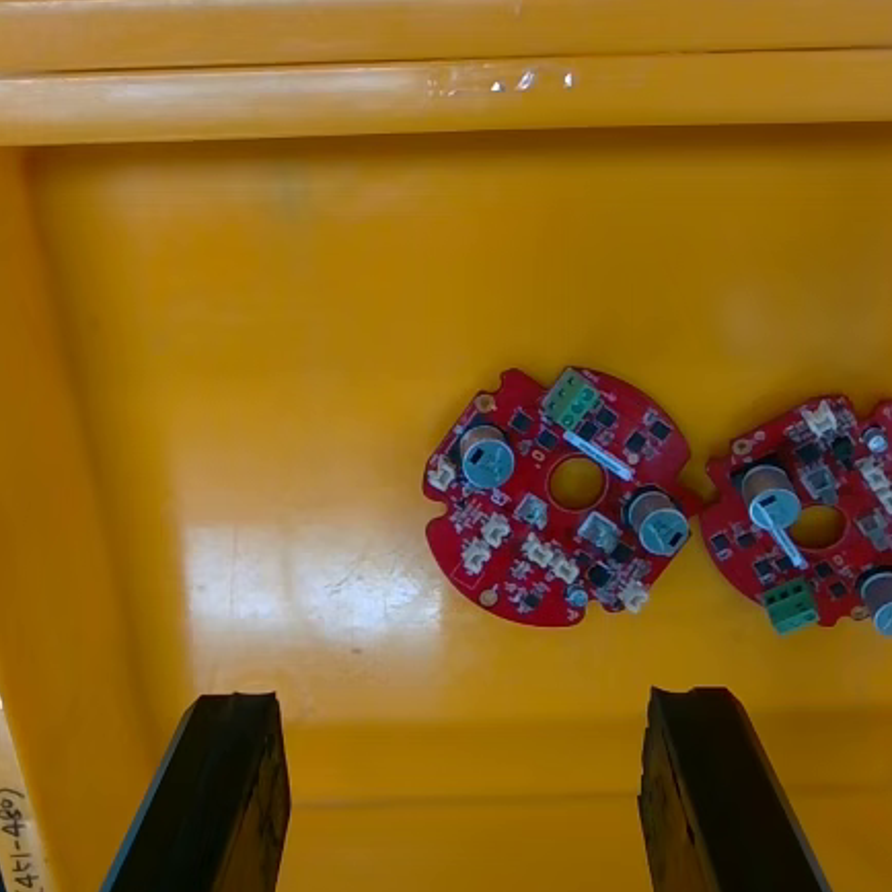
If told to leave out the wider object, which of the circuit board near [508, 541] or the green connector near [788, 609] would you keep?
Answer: the green connector
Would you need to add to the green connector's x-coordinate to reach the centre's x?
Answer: no
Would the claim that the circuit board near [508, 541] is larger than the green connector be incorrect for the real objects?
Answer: no
